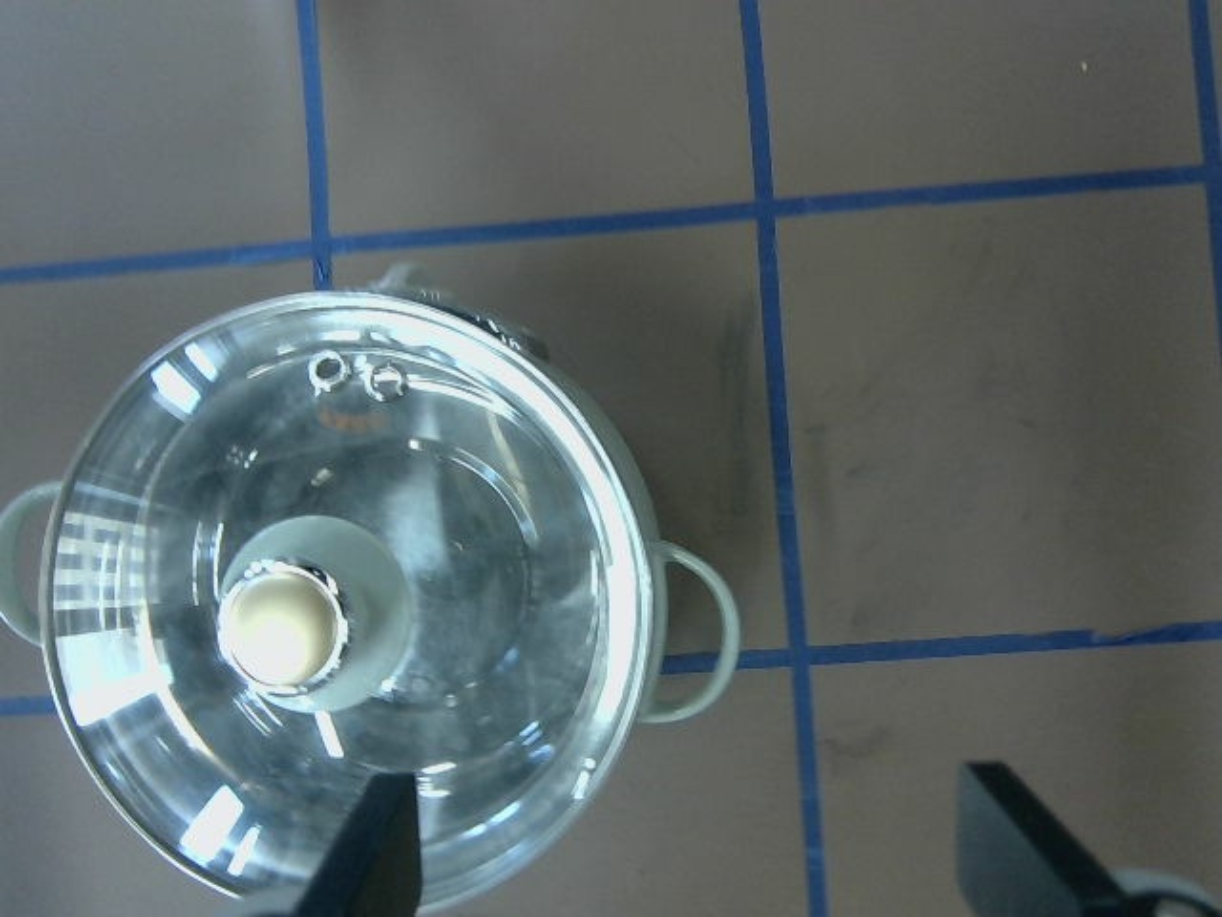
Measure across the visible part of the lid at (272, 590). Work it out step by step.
True span ≈ 24.3 cm
Opposite edges: (47, 572), (650, 621)
Apparent span = √((650 - 47)² + (621 - 572)²) = 605 px
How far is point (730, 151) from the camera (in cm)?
47.6
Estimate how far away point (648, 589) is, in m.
0.343
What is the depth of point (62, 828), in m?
0.491
